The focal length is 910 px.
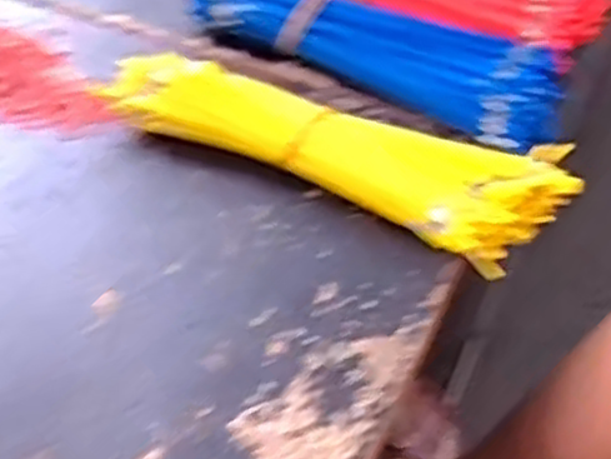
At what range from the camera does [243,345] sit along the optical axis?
0.464m

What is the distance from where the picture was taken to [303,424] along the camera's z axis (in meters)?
0.431

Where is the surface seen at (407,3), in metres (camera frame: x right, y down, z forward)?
(0.066, -0.143, 0.591)

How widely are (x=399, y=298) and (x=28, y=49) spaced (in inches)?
11.97

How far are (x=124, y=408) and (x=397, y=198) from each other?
0.601ft

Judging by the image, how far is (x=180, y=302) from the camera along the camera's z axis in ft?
1.593

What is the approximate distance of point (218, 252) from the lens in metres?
0.507

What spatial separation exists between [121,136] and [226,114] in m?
0.070

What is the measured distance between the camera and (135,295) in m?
0.490

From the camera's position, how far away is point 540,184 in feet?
1.615

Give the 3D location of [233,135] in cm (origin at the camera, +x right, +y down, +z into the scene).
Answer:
(-4.2, -5.3, 52.9)

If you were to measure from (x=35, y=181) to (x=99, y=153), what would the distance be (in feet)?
0.135

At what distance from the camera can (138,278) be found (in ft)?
1.633

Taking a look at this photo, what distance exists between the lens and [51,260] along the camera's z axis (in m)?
0.511

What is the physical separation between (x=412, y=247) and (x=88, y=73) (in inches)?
9.66

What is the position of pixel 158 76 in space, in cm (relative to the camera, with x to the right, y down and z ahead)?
(-8.7, -8.9, 54.5)

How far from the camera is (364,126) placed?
0.516m

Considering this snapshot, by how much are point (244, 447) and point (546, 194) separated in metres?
0.213
